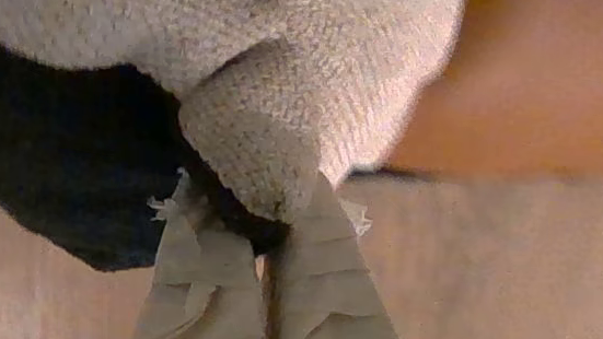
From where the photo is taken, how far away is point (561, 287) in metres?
0.934

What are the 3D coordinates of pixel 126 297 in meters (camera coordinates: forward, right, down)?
(0.429, -0.109, 0.080)

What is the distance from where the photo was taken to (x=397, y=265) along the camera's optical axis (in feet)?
2.101

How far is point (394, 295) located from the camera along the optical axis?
0.654 meters

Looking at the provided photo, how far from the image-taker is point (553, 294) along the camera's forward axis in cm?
91.9

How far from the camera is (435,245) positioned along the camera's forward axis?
676 millimetres

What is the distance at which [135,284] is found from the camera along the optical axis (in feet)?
1.425

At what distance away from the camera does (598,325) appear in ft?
3.508

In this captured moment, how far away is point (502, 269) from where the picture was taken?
79.5 centimetres

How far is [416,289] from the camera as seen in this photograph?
2.206 feet
